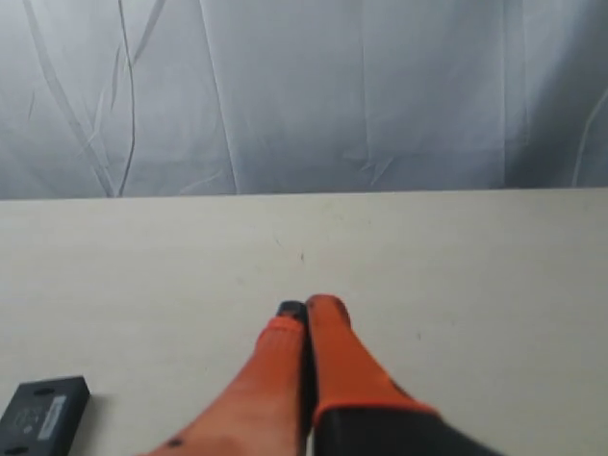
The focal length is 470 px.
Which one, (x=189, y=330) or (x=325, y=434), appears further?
(x=189, y=330)

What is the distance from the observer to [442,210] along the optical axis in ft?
2.190

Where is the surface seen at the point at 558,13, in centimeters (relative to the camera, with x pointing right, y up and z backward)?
(36.1, 30.4, -66.7)

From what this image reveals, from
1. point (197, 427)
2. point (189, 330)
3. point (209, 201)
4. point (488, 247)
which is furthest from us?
point (209, 201)

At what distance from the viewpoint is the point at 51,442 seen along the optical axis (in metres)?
0.348

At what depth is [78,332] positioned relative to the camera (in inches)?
18.31

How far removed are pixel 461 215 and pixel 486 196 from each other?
0.244 ft

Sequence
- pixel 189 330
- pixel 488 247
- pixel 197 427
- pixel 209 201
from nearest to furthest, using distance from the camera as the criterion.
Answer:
1. pixel 197 427
2. pixel 189 330
3. pixel 488 247
4. pixel 209 201

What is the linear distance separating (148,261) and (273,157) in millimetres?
343

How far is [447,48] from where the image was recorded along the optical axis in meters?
0.714

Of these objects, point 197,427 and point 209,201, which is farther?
point 209,201

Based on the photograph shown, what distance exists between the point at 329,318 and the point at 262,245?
50.2 cm

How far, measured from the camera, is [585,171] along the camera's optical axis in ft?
2.559

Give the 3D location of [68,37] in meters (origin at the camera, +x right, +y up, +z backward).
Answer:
(-0.389, 0.316, -0.779)

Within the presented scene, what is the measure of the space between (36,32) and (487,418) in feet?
2.805

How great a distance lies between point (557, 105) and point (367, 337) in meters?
0.520

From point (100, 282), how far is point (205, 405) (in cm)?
22.8

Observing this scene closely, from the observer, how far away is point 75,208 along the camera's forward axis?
706mm

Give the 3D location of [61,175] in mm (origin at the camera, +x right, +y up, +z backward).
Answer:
(-473, 103, -927)

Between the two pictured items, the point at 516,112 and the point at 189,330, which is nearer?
the point at 189,330

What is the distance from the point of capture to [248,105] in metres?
0.803

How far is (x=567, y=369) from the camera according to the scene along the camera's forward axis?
418 millimetres

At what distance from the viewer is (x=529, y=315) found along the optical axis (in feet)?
1.572
